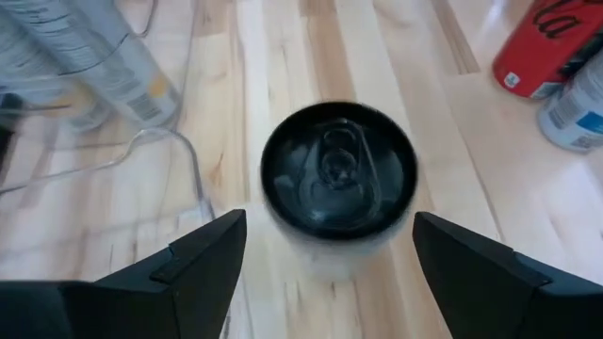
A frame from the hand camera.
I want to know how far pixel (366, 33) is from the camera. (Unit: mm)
342
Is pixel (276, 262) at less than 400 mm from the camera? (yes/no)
yes
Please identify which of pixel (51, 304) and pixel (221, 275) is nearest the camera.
pixel (51, 304)
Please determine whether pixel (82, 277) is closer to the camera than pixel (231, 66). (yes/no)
yes
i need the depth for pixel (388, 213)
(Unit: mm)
110
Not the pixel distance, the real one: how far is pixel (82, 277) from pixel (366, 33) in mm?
363
